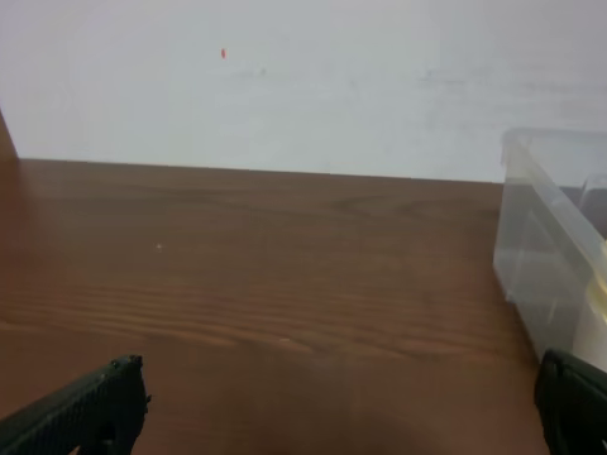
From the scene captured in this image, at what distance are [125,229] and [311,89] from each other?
29.2cm

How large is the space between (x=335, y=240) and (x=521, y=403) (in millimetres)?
242

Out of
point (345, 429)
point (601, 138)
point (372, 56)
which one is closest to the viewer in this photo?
point (345, 429)

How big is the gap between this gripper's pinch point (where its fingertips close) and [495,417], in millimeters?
228

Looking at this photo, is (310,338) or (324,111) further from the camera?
(324,111)

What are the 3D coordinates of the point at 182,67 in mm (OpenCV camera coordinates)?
(-161, -215, 562)

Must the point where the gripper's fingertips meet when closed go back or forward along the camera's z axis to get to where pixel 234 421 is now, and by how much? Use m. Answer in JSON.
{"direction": "forward", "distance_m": 0.172}

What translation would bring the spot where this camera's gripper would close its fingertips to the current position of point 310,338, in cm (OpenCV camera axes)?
(0.0, 5.5, 23.5)

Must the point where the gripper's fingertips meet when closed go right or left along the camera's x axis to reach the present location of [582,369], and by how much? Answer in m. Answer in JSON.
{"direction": "right", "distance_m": 0.050}

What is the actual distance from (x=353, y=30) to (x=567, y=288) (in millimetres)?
399

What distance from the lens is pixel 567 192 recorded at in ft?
1.228

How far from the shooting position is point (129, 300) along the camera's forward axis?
37.2cm

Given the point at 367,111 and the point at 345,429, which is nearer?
the point at 345,429

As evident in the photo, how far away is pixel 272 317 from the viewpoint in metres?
0.350

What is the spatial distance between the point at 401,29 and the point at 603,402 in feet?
1.689

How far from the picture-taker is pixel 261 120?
0.585 meters

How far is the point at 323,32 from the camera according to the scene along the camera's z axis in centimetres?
51.3

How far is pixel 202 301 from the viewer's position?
36.9cm

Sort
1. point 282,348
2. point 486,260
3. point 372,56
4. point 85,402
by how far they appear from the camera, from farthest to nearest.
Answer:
point 372,56
point 486,260
point 282,348
point 85,402

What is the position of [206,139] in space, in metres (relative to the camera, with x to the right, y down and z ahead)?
(-0.140, -0.129, 0.612)

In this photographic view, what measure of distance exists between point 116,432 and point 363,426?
0.687 feet

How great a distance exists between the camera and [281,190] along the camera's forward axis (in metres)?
0.568

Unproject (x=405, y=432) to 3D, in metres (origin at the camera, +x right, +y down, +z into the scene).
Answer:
(0.065, 0.131, 0.257)

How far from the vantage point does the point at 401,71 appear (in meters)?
0.523

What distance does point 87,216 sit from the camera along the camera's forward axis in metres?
0.506

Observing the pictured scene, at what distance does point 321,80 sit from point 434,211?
0.227 metres

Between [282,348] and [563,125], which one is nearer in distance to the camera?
[282,348]
